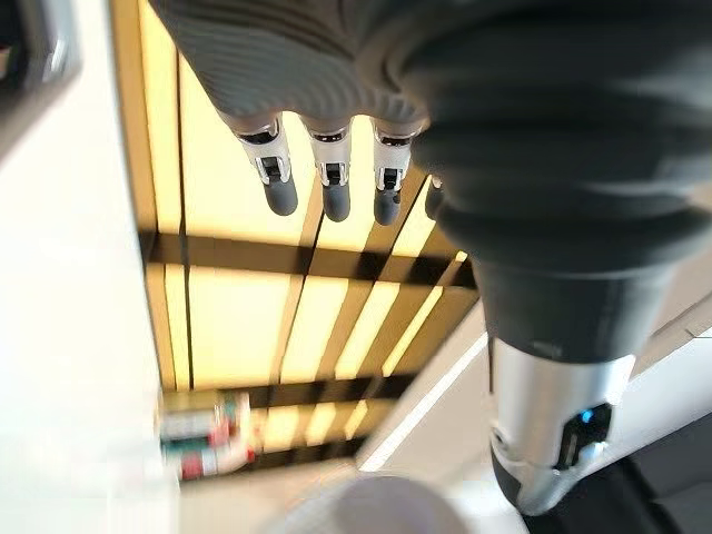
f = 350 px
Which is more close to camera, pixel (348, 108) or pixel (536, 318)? pixel (536, 318)
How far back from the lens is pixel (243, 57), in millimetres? 79
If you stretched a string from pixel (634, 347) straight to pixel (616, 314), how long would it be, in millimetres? 11
